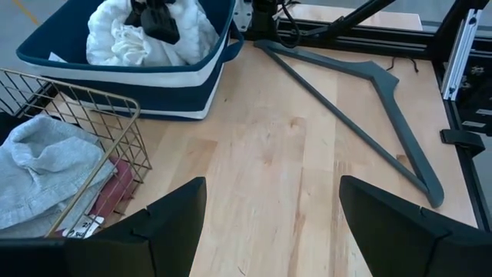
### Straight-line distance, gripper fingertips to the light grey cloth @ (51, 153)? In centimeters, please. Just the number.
30.5

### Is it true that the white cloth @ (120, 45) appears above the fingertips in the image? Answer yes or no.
yes

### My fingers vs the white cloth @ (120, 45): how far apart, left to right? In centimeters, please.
20.6 left

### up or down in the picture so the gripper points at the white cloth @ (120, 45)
up

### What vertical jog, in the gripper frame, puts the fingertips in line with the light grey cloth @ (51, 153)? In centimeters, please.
5.9 down

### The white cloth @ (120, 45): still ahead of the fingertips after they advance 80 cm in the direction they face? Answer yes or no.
no

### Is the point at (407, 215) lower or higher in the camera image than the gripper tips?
lower

